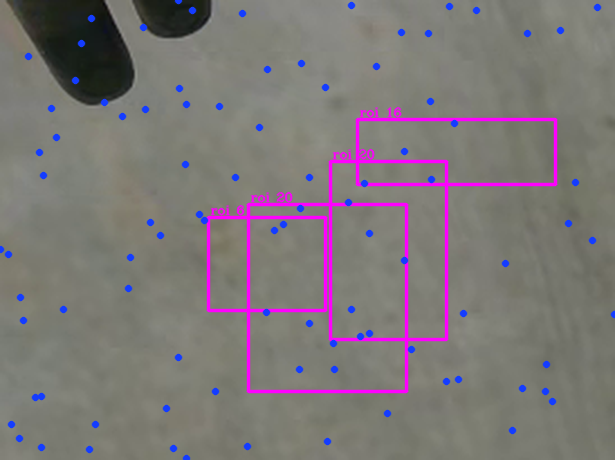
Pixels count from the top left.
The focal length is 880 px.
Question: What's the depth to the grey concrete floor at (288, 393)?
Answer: 67.0 centimetres

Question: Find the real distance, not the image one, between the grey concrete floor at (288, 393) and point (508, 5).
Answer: 34.9 centimetres

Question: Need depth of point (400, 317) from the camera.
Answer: 67.4 centimetres

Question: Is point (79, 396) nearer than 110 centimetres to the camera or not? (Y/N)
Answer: Y

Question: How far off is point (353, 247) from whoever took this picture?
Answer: 68.1 centimetres

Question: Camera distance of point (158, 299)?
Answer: 68.0 centimetres

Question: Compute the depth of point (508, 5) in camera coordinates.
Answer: 69.9 centimetres

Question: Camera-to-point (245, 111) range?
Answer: 69.4 centimetres

